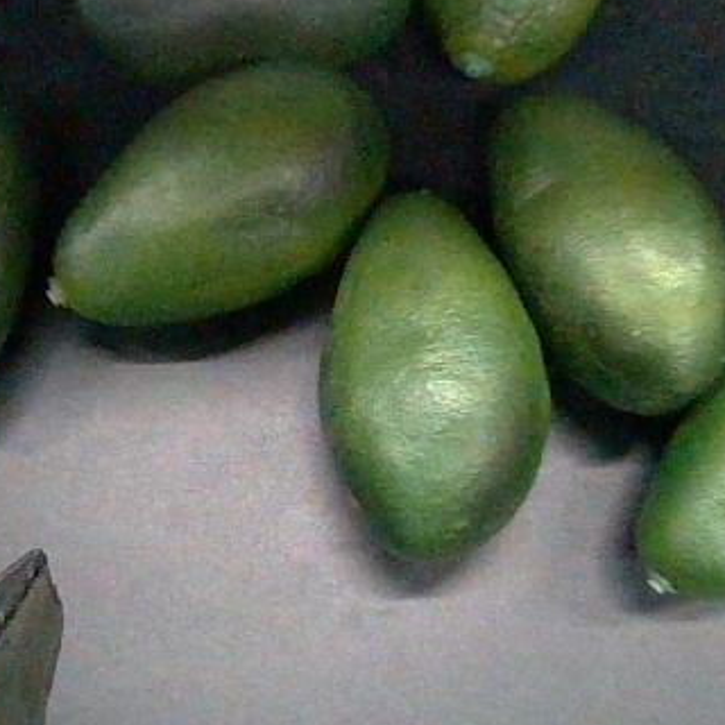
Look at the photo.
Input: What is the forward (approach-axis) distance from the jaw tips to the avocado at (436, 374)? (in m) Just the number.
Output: 0.097
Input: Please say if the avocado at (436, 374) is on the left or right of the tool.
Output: right
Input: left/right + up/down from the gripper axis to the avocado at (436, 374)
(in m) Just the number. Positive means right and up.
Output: [0.014, -0.031]
